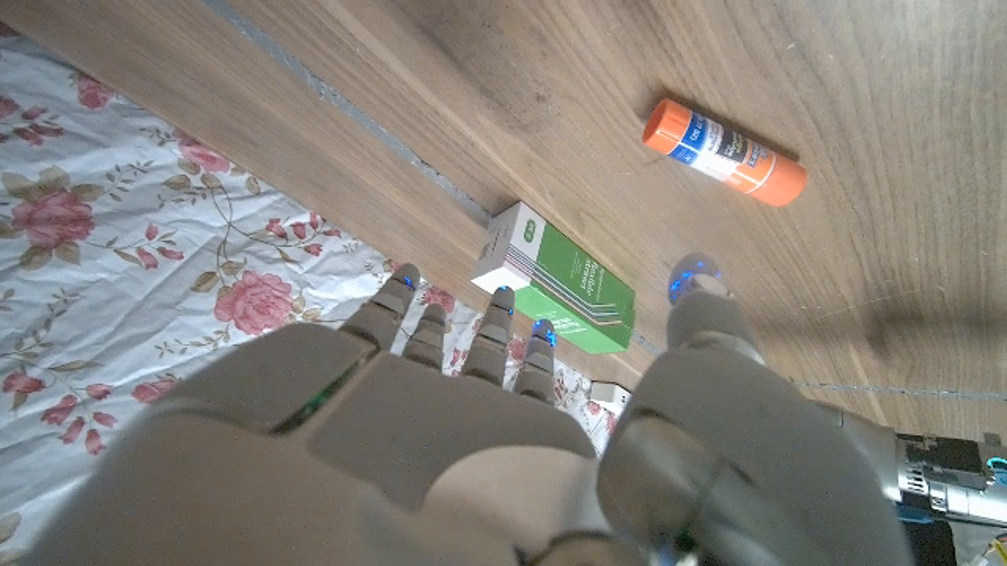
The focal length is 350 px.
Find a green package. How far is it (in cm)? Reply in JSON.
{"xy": [570, 279], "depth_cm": 37.6}
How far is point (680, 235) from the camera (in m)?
0.33
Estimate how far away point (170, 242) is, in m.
0.42
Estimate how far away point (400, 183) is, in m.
0.39
